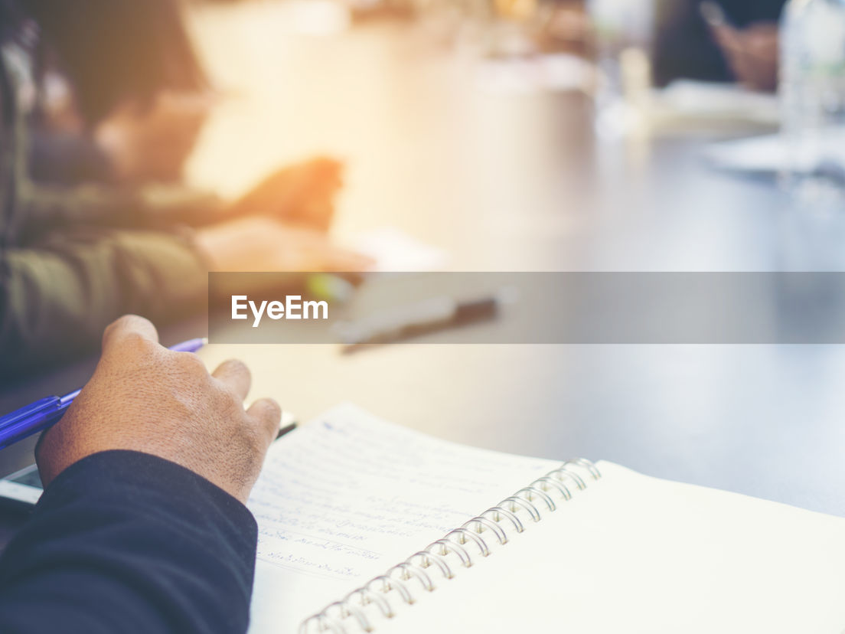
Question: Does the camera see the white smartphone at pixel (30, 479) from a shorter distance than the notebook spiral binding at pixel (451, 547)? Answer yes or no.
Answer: No.

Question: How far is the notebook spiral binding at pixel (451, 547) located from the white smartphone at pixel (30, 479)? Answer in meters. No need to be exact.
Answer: 0.20

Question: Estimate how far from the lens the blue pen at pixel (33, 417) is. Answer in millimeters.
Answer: 523

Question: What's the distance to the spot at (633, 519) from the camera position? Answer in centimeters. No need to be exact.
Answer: 50

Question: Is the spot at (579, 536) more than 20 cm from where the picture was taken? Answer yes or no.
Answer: Yes.

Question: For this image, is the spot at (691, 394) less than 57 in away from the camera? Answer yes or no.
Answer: Yes.

